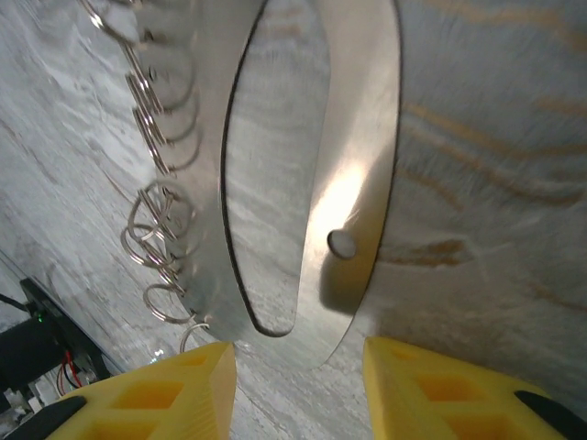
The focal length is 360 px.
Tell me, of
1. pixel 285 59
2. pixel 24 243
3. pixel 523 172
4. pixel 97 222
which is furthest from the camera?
pixel 24 243

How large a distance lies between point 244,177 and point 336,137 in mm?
34

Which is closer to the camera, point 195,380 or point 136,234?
point 195,380

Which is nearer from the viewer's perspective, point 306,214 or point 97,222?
point 306,214

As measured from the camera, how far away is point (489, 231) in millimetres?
64

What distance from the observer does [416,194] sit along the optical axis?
0.230 ft

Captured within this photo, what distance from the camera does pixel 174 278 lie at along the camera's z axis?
15.8 centimetres

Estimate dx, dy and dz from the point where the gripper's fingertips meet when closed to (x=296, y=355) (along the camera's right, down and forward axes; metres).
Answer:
(0.000, 0.010, 0.027)

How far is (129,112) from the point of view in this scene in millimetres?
128

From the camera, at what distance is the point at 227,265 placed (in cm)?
12.3

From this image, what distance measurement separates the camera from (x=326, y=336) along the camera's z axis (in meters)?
0.11

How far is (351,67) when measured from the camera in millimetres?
68

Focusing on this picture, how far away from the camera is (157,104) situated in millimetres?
115

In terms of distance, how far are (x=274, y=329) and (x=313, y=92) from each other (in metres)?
0.08

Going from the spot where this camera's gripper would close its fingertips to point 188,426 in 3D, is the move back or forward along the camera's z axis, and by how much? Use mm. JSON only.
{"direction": "back", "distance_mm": 35}

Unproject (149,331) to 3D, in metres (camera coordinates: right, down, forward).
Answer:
(-0.086, 0.066, 0.213)

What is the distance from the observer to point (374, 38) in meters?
0.06

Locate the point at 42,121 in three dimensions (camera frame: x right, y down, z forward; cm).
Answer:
(-13.5, -5.3, 19.0)

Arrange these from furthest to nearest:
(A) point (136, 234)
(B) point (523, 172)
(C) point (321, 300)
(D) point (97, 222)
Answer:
(D) point (97, 222) → (A) point (136, 234) → (C) point (321, 300) → (B) point (523, 172)

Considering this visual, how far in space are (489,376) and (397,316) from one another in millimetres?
22

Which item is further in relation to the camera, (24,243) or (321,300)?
(24,243)

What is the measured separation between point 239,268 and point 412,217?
0.07m

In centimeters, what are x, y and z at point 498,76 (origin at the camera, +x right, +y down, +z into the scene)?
(3.1, -2.2, 5.4)

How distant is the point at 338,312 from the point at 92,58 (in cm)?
12.5

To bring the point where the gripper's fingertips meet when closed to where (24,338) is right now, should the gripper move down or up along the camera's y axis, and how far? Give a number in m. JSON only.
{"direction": "down", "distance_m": 0.087}

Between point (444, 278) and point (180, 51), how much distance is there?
89mm

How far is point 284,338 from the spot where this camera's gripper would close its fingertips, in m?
0.03
